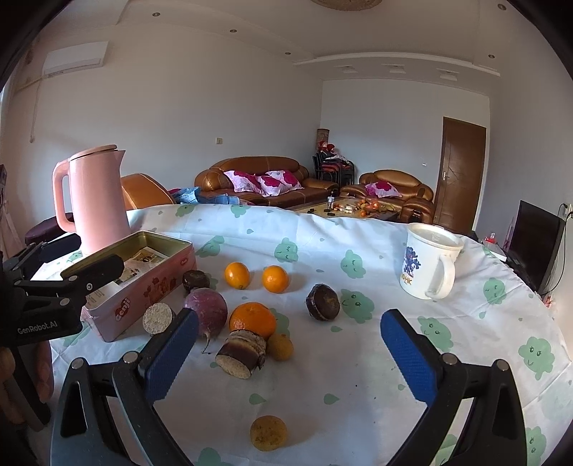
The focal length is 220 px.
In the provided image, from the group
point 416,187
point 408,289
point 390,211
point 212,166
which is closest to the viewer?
point 408,289

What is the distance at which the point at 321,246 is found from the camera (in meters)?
0.401

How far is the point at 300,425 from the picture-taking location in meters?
0.131

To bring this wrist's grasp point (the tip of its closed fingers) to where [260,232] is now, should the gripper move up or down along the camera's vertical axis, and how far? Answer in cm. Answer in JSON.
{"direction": "up", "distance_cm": 6.4}

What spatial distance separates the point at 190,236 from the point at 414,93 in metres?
4.583

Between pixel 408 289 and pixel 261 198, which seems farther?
pixel 261 198

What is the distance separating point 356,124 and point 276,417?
4.693m

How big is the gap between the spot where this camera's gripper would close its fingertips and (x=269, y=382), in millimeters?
95

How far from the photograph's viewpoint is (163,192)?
1226mm

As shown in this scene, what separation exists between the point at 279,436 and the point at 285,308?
170mm

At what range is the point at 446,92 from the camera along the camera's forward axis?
2498 millimetres

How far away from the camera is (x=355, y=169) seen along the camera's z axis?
4101 mm

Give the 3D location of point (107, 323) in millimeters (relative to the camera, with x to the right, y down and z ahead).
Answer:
(-201, 84, 170)

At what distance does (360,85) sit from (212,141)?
322.9cm

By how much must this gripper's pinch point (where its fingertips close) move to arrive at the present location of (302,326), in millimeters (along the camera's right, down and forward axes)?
(14, 54, 111)

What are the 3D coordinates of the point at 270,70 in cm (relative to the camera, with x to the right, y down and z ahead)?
(-31.1, -299.1, 283.5)

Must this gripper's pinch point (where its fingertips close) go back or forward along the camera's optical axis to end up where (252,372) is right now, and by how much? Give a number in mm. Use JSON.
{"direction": "forward", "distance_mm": 35}

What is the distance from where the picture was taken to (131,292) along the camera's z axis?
0.208 metres

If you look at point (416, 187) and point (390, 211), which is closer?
point (390, 211)

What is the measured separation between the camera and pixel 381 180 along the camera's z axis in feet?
11.140

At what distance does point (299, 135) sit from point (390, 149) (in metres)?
1.778

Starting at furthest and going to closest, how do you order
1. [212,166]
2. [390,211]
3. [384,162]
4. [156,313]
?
[384,162]
[212,166]
[390,211]
[156,313]

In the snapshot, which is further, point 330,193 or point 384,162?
point 384,162

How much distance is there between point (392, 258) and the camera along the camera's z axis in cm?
37.4

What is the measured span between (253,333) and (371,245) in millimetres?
287

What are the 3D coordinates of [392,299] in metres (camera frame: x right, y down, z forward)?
(0.150, 0.077, 0.288)

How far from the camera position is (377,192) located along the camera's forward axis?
10.299 feet
